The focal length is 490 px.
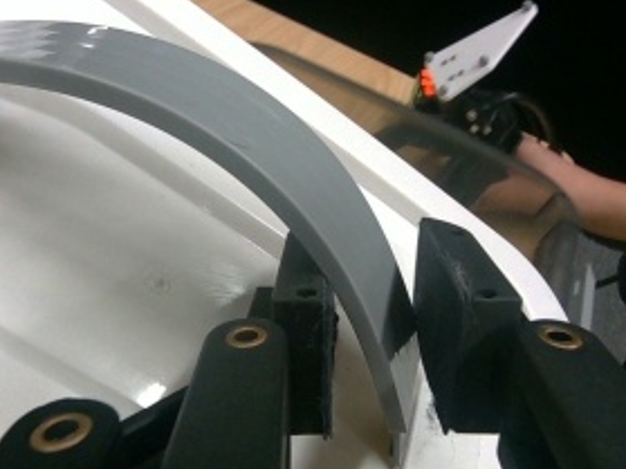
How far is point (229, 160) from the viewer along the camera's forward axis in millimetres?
77

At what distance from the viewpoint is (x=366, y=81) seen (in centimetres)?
56.7

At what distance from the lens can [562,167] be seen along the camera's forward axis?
40.6cm

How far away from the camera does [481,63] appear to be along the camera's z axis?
1.165 ft

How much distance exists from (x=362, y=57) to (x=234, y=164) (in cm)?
57.0

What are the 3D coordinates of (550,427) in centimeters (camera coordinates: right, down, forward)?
(2.9, 2.4, 5.8)

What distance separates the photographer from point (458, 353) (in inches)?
3.07

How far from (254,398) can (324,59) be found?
1.860 feet

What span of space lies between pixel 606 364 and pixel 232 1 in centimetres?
66.7

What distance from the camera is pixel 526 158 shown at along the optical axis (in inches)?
15.97

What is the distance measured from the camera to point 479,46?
14.37 inches

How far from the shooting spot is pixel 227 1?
63.0 centimetres

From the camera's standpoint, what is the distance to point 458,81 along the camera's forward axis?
0.36 meters

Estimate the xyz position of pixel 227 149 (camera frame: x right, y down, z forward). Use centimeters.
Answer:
(-1.3, -1.3, 7.7)

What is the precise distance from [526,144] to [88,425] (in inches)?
16.39

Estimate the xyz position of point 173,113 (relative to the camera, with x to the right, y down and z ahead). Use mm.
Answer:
(-21, -18, 75)

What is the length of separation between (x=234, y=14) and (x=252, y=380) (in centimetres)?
62.6
